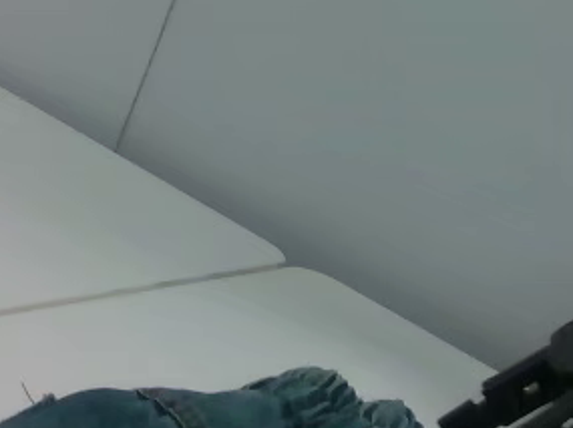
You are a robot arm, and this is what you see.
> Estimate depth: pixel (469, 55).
Pixel (469, 55) sits about 83.1 centimeters away.
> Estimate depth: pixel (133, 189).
Pixel (133, 189) sits about 84.5 centimeters away.
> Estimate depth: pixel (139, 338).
Pixel (139, 338) sits about 60.5 centimeters away.
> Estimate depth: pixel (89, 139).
Pixel (89, 139) sits about 92.0 centimeters away.
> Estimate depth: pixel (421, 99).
Pixel (421, 99) sits about 84.4 centimeters away.
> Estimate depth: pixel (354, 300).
Pixel (354, 300) sits about 81.0 centimeters away.
